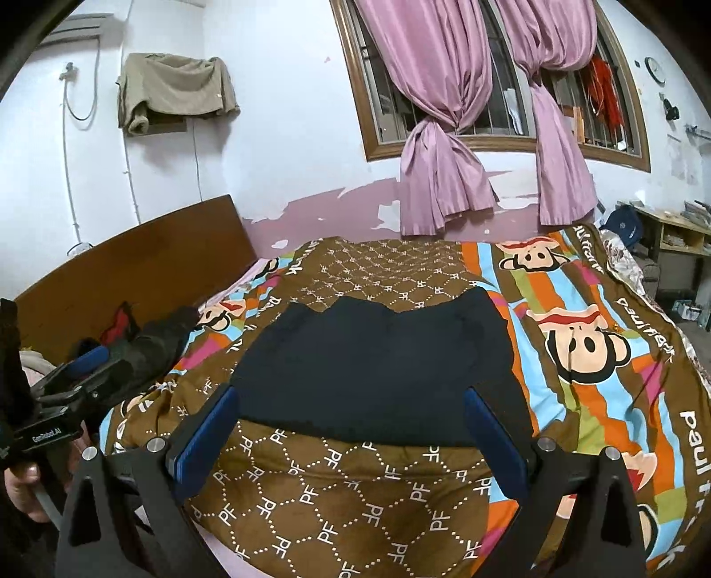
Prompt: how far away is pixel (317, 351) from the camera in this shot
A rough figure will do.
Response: Approximately 18 inches.

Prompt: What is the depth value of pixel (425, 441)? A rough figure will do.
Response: Approximately 14 inches.

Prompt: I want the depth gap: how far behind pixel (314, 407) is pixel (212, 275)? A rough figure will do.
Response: Approximately 36 inches.

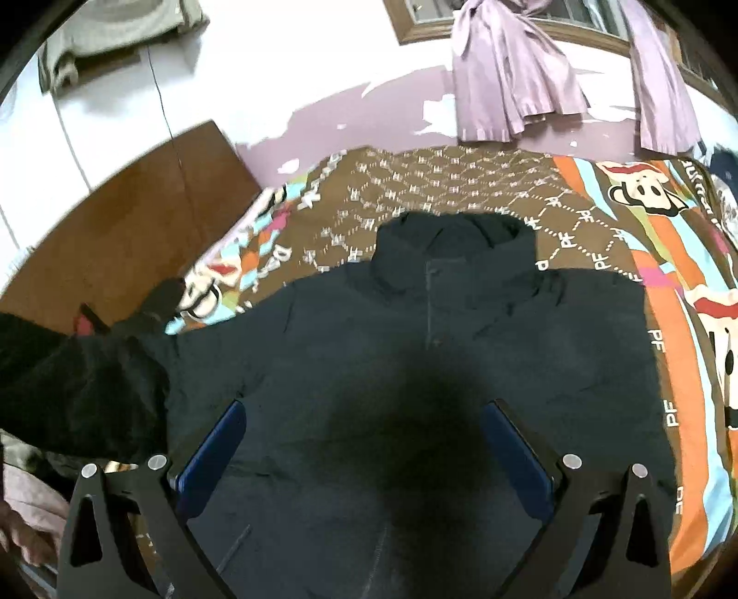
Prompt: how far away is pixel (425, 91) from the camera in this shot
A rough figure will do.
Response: Approximately 29 inches.

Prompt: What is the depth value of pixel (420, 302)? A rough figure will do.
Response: Approximately 14 inches.

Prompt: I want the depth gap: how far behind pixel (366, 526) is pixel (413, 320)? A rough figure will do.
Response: Approximately 6 inches.

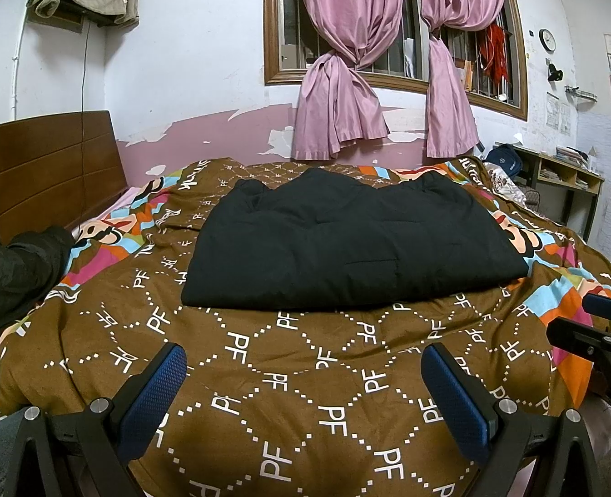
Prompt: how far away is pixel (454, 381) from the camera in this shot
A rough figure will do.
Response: Approximately 3 inches.

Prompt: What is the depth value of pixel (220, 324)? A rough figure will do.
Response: Approximately 12 inches.

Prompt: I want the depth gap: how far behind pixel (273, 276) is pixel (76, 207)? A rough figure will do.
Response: Approximately 20 inches.

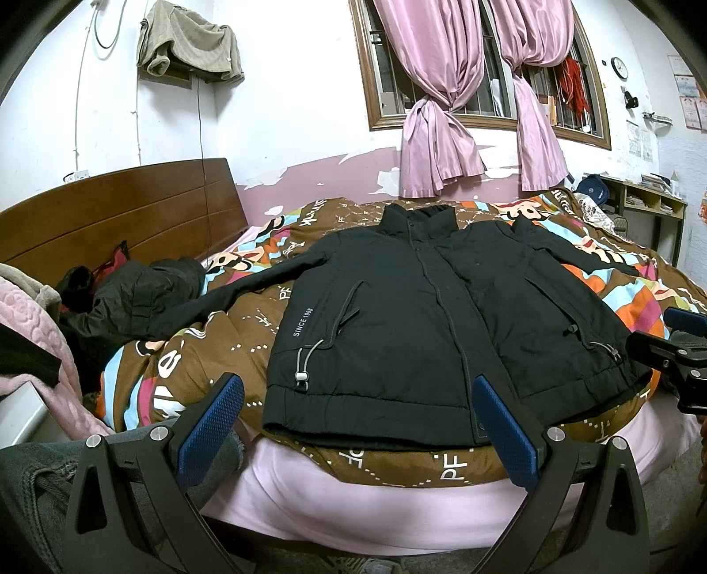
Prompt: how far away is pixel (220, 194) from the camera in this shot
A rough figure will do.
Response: Approximately 50 inches.

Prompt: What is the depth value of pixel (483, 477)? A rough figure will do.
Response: Approximately 8 inches.

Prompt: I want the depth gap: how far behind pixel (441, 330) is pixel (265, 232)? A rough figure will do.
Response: Approximately 37 inches.

